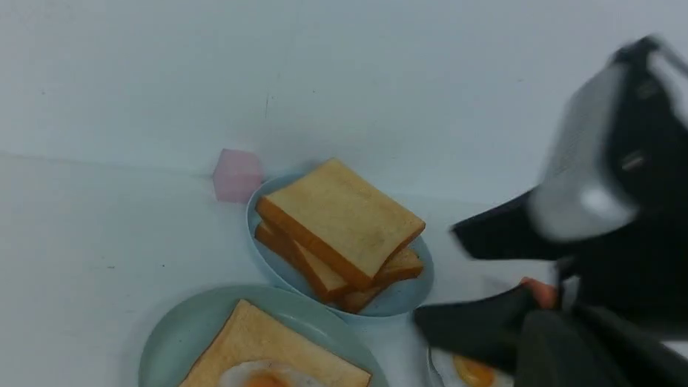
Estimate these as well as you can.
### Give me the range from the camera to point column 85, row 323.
roughly 467 mm

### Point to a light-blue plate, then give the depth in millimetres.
column 408, row 294, 622 mm

